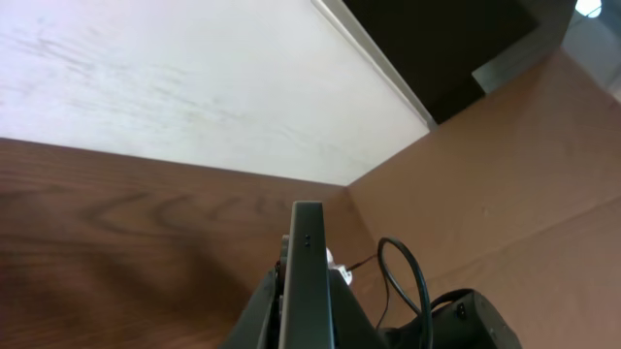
Q: Which is further into the scene, point 282,209 or point 44,116?
A: point 282,209
Q: Which of these is closer to the viewer: point 342,223 or point 112,196?
A: point 112,196
Q: Along the viewing direction, how far away is point 394,174?
A: 110.7 cm
Q: Which one is more in the foreground, point 422,135 or point 580,324?
A: point 580,324
